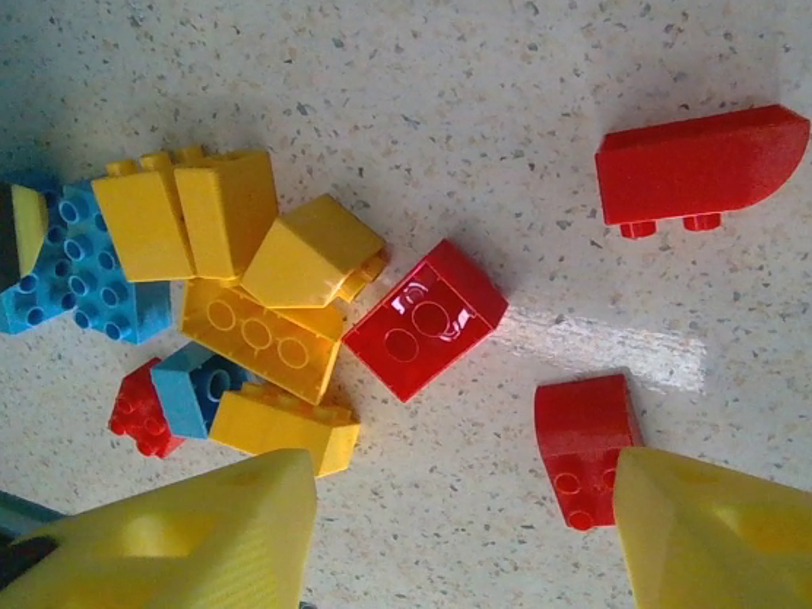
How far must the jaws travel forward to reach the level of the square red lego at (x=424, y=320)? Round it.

About 4 inches, forward only.

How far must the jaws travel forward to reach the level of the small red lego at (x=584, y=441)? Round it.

About 3 inches, forward only.

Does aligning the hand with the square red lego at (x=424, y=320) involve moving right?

No

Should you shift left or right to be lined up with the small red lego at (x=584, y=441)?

Pretty sure it's right.

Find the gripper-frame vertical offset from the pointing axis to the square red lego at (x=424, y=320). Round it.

It's 1 inch down.

